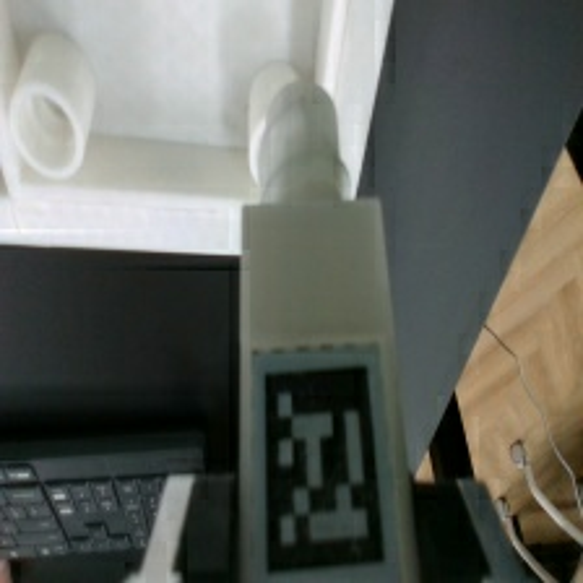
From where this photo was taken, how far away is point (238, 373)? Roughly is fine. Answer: Maybe 0.35 metres.
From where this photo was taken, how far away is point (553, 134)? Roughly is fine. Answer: Maybe 0.27 metres.
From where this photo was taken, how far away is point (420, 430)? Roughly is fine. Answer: Maybe 0.42 metres.
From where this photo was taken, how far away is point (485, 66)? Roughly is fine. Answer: Maybe 0.24 metres.
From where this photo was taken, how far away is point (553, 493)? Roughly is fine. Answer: Maybe 2.50 metres.
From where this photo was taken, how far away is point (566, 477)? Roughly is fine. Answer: Maybe 2.43 metres.
